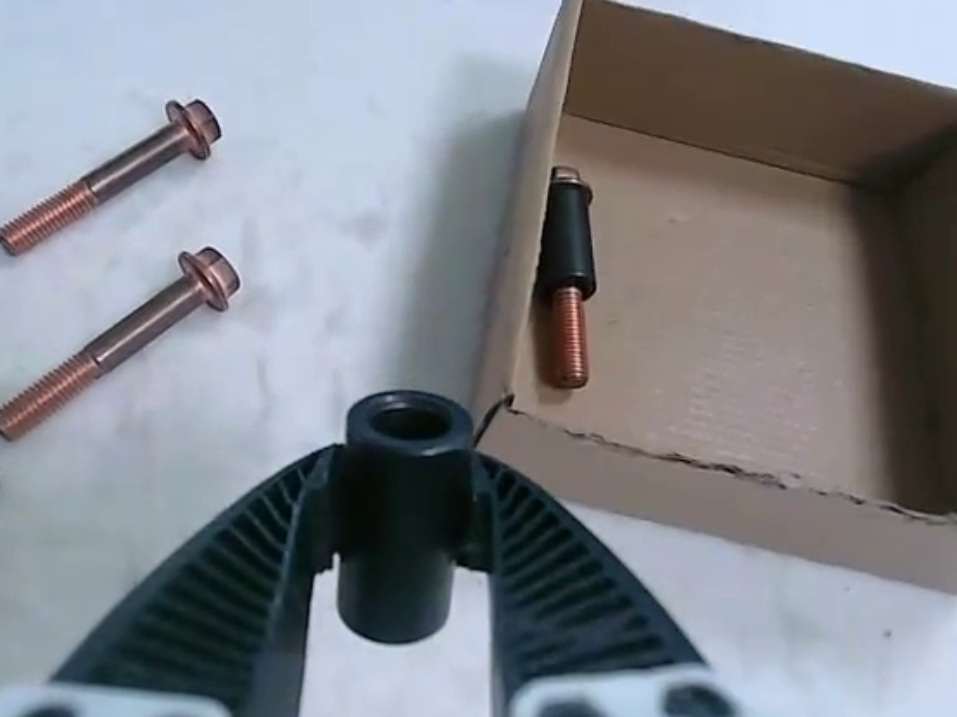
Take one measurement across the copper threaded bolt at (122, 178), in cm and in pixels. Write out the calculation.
Real size ≈ 7.5 cm
Edge pixels: (22, 253), (211, 112)
Apparent size = √((211 - 22)² + (253 - 112)²) = 236 px
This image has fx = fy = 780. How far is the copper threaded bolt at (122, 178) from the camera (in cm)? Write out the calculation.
Depth = focal length × real size / apparent size = 780 × 7.5 / 236 = 24.8 cm
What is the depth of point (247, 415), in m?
0.226
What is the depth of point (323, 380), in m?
0.235
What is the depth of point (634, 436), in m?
0.241
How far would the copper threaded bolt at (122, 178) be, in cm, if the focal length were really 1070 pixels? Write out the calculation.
Depth = focal length × real size / apparent size = 1070 × 7.5 / 236 = 34.0 cm
